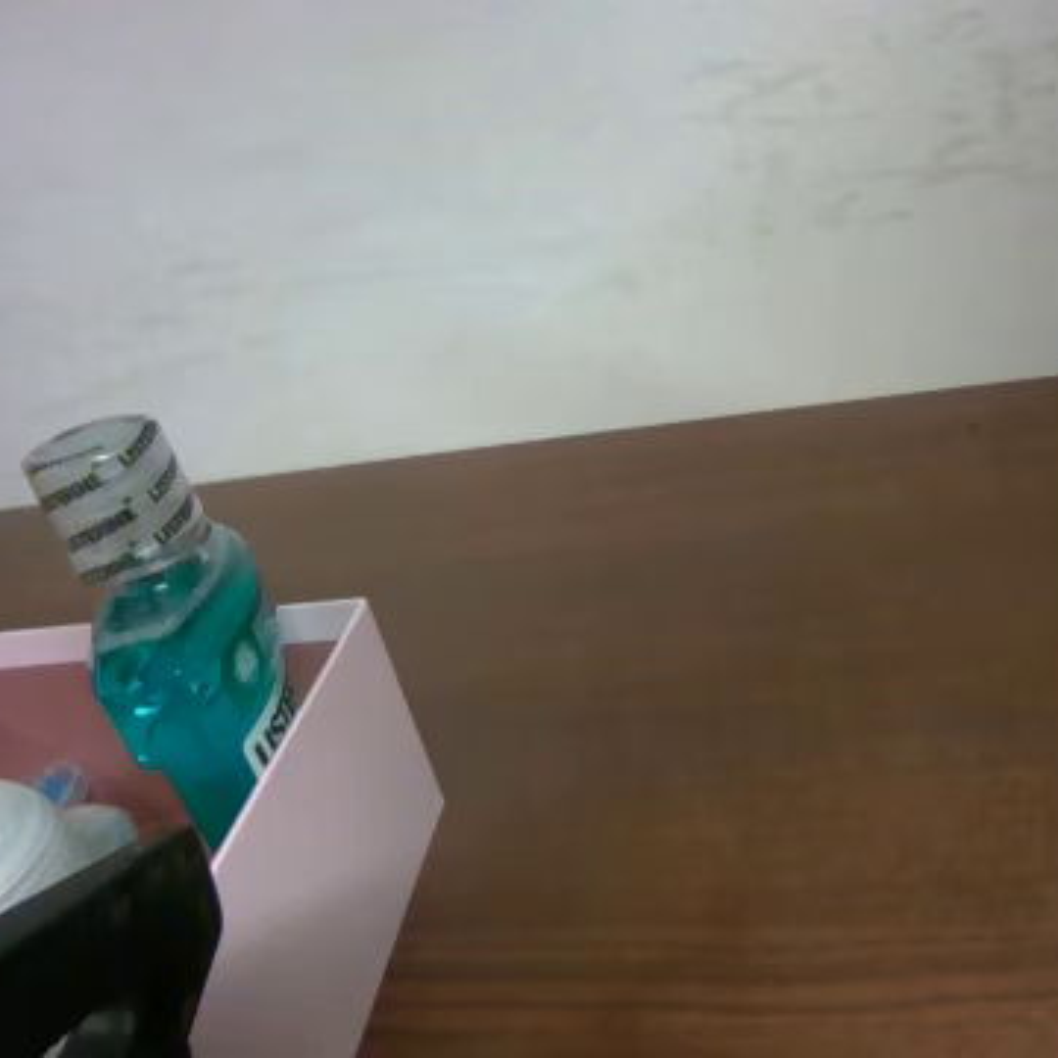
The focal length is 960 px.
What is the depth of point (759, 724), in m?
0.36
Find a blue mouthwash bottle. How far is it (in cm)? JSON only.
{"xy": [192, 689], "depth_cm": 23.1}
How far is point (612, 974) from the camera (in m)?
0.28
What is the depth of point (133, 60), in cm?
53.7
